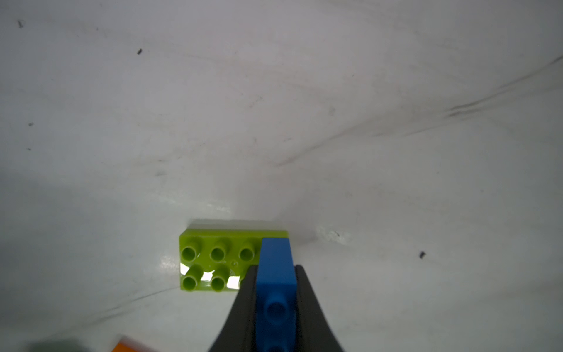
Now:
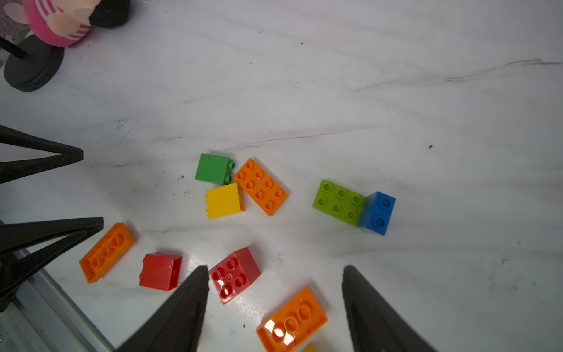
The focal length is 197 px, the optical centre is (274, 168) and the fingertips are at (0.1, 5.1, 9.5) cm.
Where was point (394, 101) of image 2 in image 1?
[358, 170]
